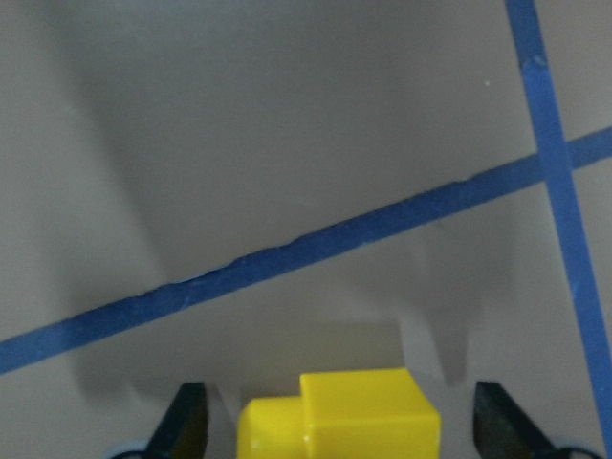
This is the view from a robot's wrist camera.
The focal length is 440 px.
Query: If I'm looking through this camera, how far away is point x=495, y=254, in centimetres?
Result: 15.7
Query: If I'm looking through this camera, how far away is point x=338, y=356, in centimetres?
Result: 15.5
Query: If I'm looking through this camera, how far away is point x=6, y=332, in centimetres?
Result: 14.0
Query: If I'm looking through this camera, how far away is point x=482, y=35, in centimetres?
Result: 14.5
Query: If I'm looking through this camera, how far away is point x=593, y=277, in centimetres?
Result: 16.3
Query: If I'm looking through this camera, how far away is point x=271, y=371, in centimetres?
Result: 15.3
